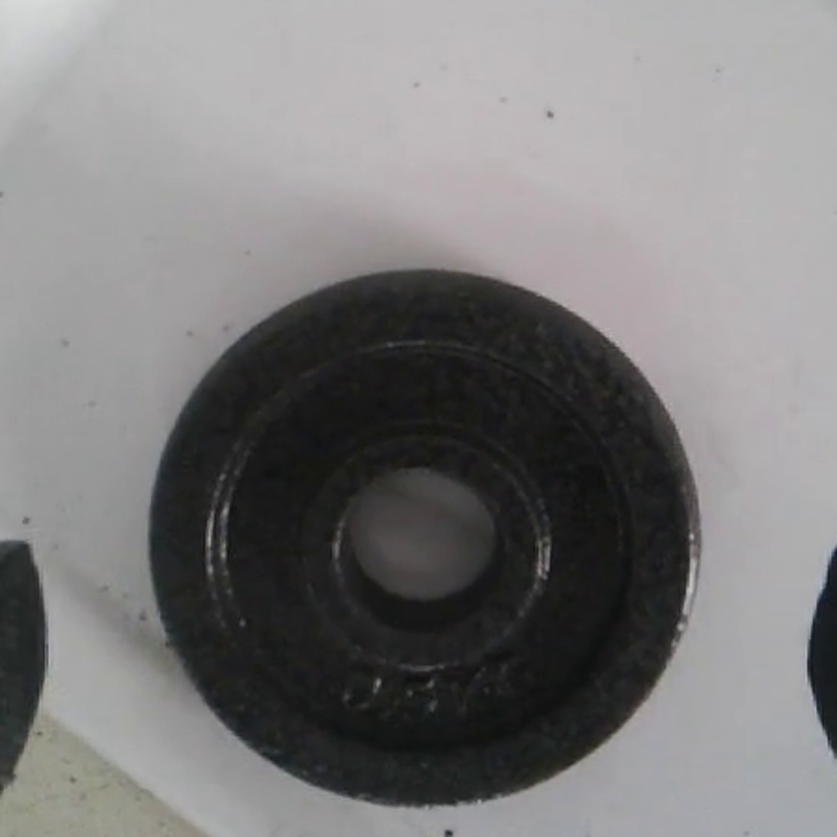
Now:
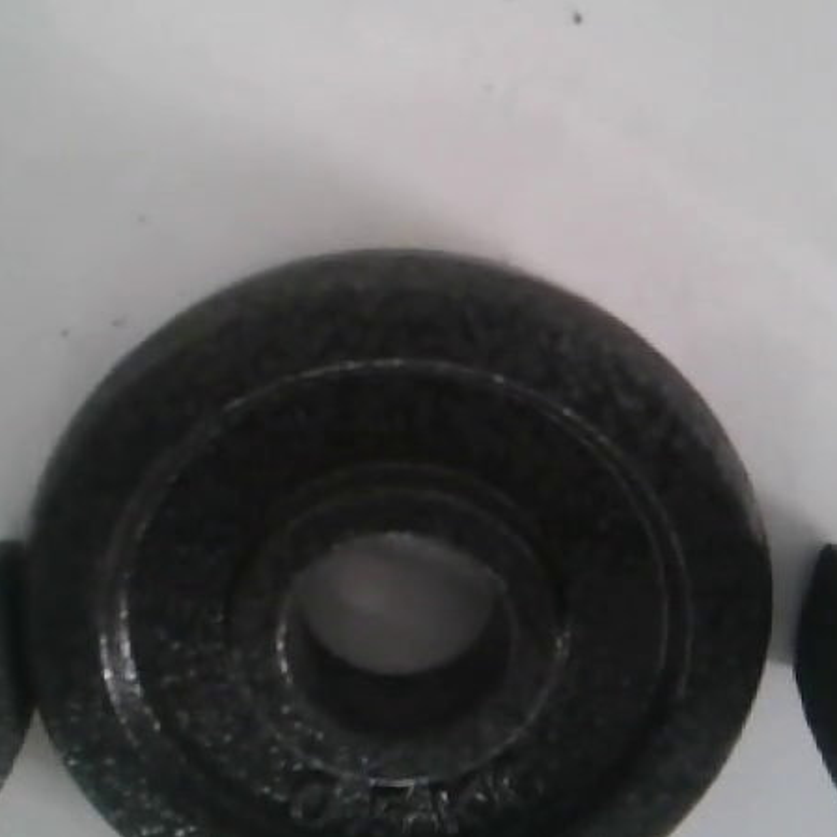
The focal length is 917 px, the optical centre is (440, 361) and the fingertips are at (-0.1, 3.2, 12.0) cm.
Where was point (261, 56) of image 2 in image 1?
[332, 141]
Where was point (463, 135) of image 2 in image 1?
[473, 193]
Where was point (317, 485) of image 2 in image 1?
[365, 434]
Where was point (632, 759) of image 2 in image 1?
[597, 653]
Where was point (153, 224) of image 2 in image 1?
[253, 256]
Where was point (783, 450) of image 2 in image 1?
[708, 421]
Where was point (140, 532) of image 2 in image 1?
[239, 470]
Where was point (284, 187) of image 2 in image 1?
[345, 230]
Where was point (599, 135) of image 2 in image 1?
[569, 192]
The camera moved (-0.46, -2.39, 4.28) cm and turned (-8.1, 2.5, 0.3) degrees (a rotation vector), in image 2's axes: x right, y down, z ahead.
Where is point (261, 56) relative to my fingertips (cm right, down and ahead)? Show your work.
Match in image 1: (332, 141)
Lens distortion: small
Without the rotation = (332, 141) rotated by (8.1, -2.5, -0.3) degrees = (284, -3)
Disparity in y = -3 - 56 = -59 px
Pixels from centre = -3 - 361 = -364 px
Depth = (focal length * move down - pixels from centre * move ahead) / disparity = (917 * (-2.39) - (-364) * 4.28) / (-59) = (-2191.63 - (-1557.92)) / (-59) = -633.71 / (-59) = 10.7 cm
Right of the camera = (x - centre x) * depth / focal length = (261 - 440) * 10.7 / 917 = -2.1 cm
Down from the camera = (y - centre y) * depth / focal length = (56 - 361) * 10.7 / 917 = -3.6 cm
Offset = (right, down, depth) - fingertips = (-2.1, -3.6, 10.7) - (-0.1, 3.2, 12.0) = (-2.0, -6.8, -1.3) cm
Between the fingers? no
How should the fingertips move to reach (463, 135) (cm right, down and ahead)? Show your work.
Match in image 1: (473, 193)
Lens distortion: small
Without the rotation = (473, 193) rotated by (8.1, -2.5, -0.3) degrees = (432, 55)
Disparity in y = 55 - 135 = -80 px
Pixels from centre = 55 - 361 = -306 px
Depth = (focal length * move down - pixels from centre * move ahead) / disparity = (917 * (-2.39) - (-306) * 4.28) / (-80) = (-2191.63 - (-1309.68)) / (-80) = -881.95 / (-80) = 11.0 cm
Right of the camera = (x - centre x) * depth / focal length = (463 - 440) * 11.0 / 917 = 0.3 cm
Down from the camera = (y - centre y) * depth / focal length = (135 - 361) * 11.0 / 917 = -2.7 cm
Offset = (right, down, depth) - fingertips = (0.3, -2.7, 11.0) - (-0.1, 3.2, 12.0) = (0.4, -5.9, -1.0) cm
Between the fingers? no
